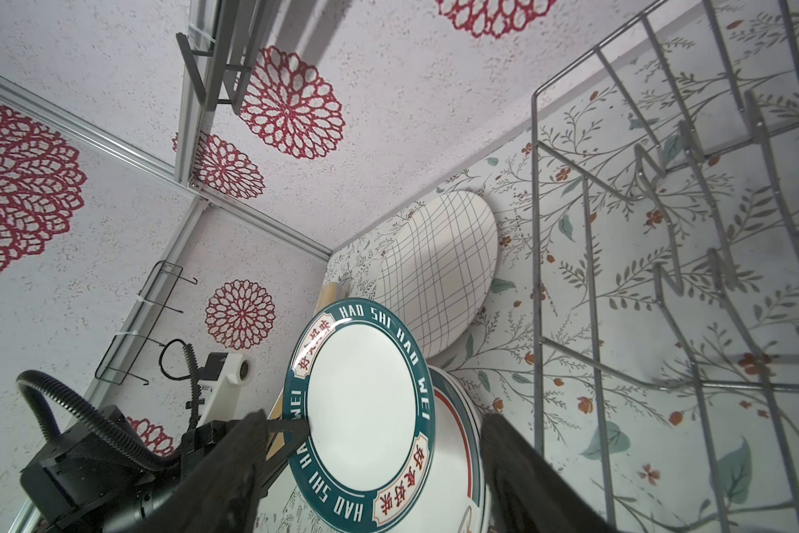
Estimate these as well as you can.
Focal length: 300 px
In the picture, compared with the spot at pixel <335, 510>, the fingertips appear higher.
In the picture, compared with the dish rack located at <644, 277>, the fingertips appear lower.
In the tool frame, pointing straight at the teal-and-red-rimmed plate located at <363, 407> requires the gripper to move down.
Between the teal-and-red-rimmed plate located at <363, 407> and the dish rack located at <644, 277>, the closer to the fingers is the teal-and-red-rimmed plate.
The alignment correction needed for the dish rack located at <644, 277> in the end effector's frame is 223 mm right and 34 mm down.
